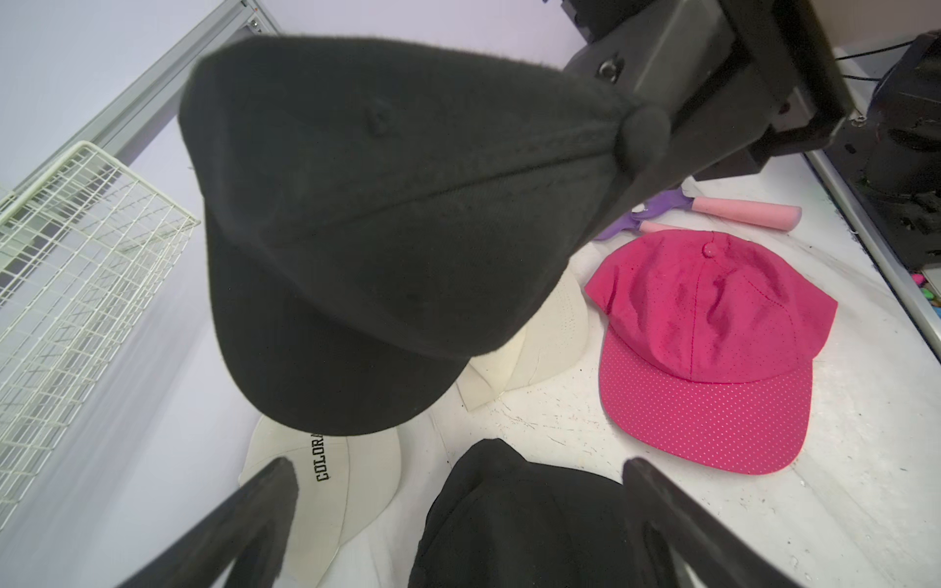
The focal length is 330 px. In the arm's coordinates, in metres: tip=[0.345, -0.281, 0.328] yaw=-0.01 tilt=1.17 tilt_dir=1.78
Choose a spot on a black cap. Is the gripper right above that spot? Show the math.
Black cap: pixel (409, 176)
Going straight down, the gripper lands at: (605, 531)
Gap right in the picture ~ 0.020 m (as if seen from straight overhead; perspective puts the point's pixel left of the landing spot)
Gap up in the picture ~ 0.041 m
Picture right, in the arm's axes = (cos(yaw), sin(yaw)) = (cos(-0.01), sin(-0.01)) = (1.000, -0.010)
Picture up, in the arm's axes = (-sin(yaw), cos(yaw)) = (0.010, 1.000)
Move = gap right * picture right + gap up * picture up = 0.020 * (1.000, -0.010) + 0.041 * (0.010, 1.000) = (0.020, 0.041) m
New position = tip + move = (0.345, -0.281) + (0.020, 0.041) = (0.365, -0.240) m
Length of the move = sqrt(0.020**2 + 0.041**2) = 0.046 m
Lined up (within 0.02 m)? 0.046 >= 0.02, so no
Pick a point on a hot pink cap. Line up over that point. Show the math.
Hot pink cap: pixel (720, 323)
Going straight down, the gripper lands at: (605, 531)
Gap right in the picture ~ 0.149 m
Gap up in the picture ~ 0.154 m
Picture right, in the arm's axes = (cos(yaw), sin(yaw)) = (cos(-0.01), sin(-0.01)) = (1.000, -0.010)
Picture up, in the arm's axes = (-sin(yaw), cos(yaw)) = (0.010, 1.000)
Move = gap right * picture right + gap up * picture up = 0.149 * (1.000, -0.010) + 0.154 * (0.010, 1.000) = (0.151, 0.153) m
New position = tip + move = (0.345, -0.281) + (0.151, 0.153) = (0.496, -0.128) m
Length of the move = sqrt(0.151**2 + 0.153**2) = 0.215 m
Lined up before moving (within 0.02 m)? 0.215 >= 0.02, so no
